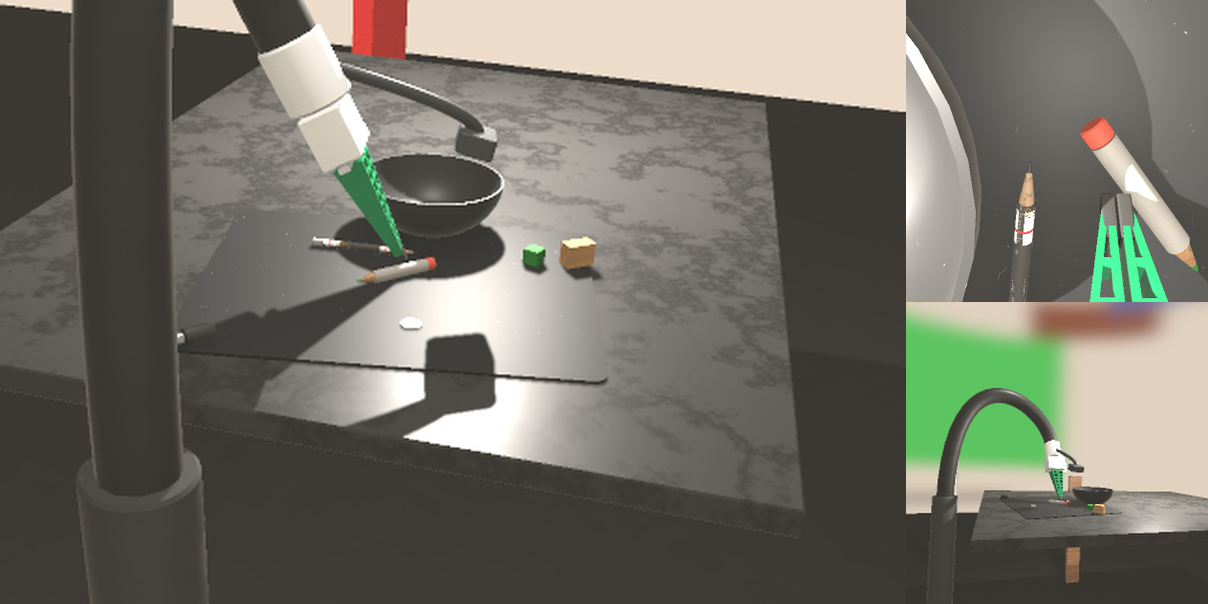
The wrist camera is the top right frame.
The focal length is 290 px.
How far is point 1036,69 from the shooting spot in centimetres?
12.7

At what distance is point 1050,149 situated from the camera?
0.140m

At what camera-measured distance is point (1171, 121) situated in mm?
133

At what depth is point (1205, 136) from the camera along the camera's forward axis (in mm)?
135

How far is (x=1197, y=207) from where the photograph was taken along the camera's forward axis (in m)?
0.149

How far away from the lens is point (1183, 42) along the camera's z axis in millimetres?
120

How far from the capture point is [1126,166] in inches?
5.03
